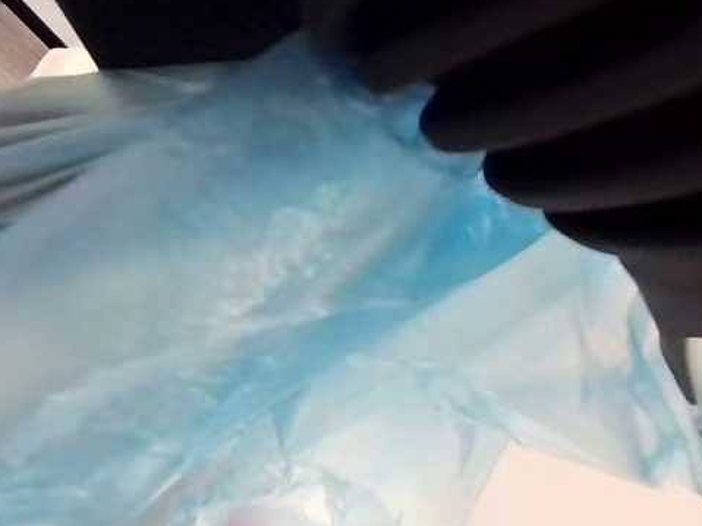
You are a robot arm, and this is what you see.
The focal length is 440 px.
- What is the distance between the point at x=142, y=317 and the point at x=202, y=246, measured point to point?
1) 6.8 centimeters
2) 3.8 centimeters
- 2) 3.8 centimeters
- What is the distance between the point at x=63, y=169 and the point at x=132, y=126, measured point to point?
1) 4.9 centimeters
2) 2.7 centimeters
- 2) 2.7 centimeters
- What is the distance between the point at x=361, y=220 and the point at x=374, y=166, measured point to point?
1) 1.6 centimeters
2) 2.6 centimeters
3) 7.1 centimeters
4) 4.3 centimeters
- 2) 2.6 centimeters
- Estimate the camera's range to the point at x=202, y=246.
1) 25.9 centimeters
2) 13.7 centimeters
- 2) 13.7 centimeters
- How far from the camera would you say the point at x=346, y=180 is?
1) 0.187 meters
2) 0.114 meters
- 2) 0.114 meters
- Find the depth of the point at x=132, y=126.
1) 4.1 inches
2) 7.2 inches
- 1) 4.1 inches
